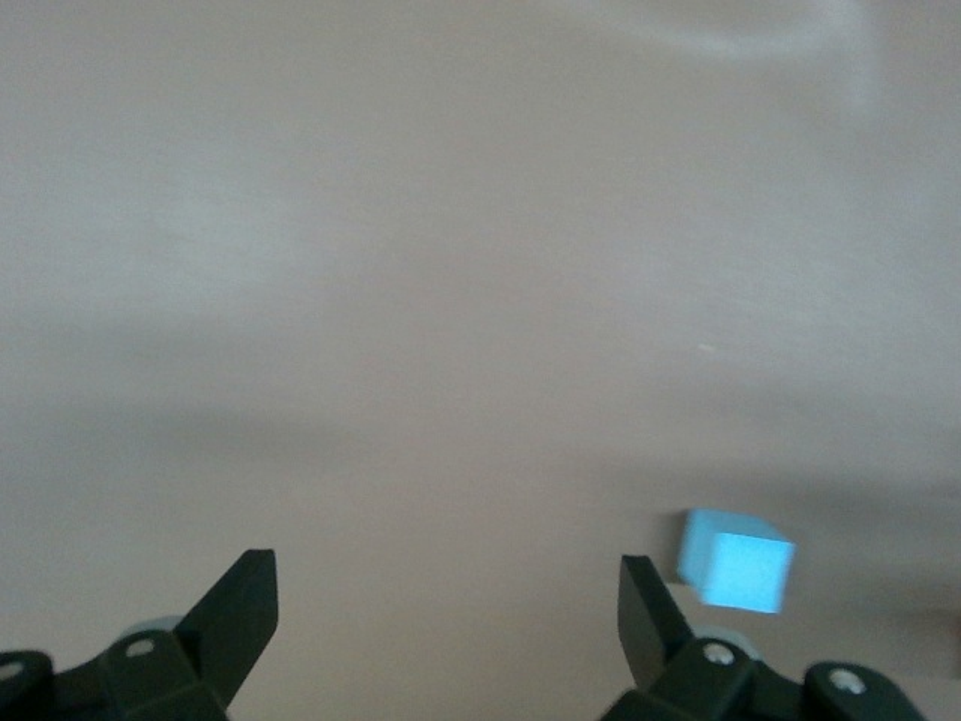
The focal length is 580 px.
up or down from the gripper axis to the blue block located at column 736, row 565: down
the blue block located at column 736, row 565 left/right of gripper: right
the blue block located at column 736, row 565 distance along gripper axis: 0.28 m
